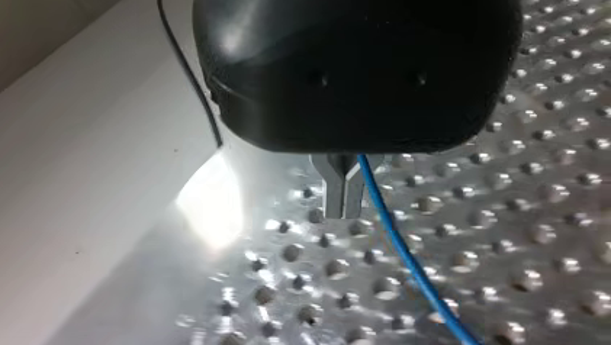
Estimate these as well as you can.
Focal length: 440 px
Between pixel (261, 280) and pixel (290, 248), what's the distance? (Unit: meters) My estimate is 0.017 meters.
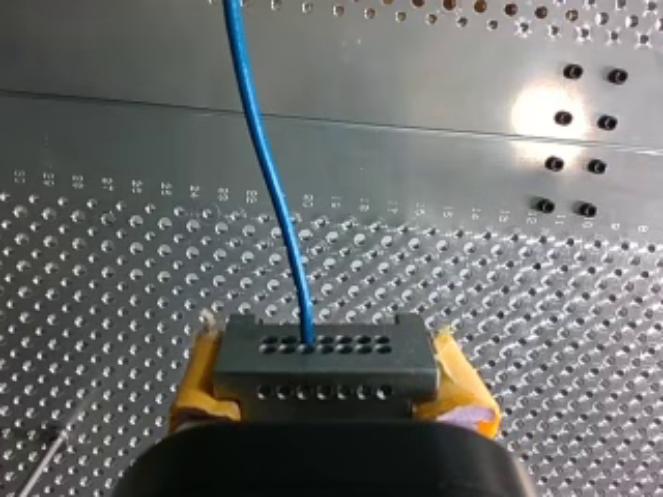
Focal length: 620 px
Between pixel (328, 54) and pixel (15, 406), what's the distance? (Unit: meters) My estimate is 0.354 meters.
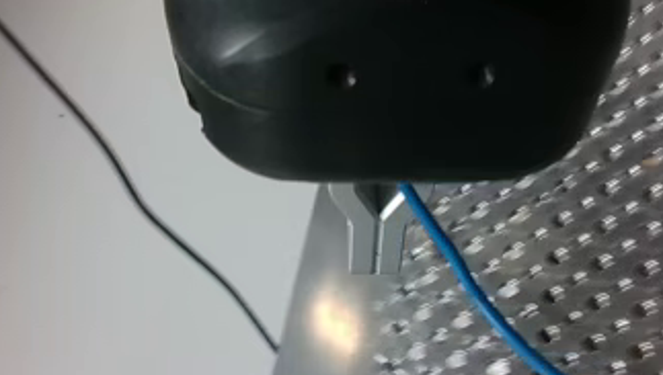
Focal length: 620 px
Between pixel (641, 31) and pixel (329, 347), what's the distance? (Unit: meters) My estimate is 0.241 meters.
